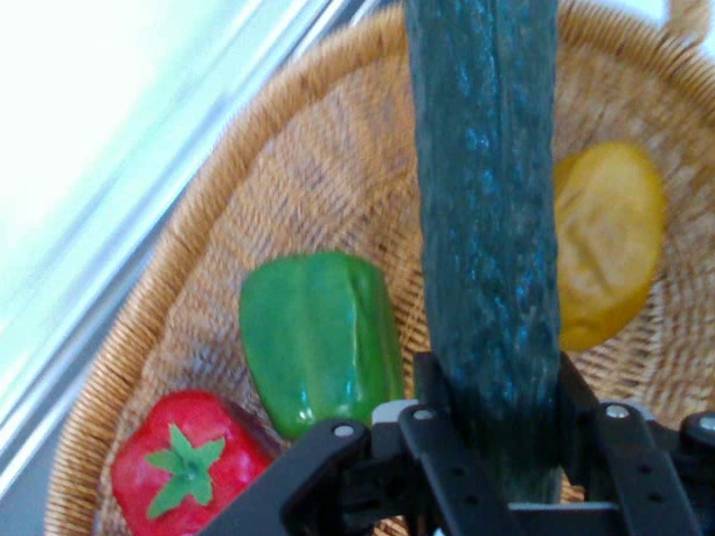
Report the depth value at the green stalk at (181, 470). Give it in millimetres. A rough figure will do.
Close to 297 millimetres.
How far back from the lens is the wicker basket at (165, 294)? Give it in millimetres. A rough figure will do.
About 332 millimetres from the camera.
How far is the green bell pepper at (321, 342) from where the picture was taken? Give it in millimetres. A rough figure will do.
300 millimetres or so.
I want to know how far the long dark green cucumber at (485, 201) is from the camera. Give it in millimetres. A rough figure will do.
Around 145 millimetres.
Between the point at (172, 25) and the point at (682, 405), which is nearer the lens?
The point at (682, 405).
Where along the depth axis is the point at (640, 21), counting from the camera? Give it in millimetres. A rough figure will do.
It's roughly 299 millimetres from the lens.
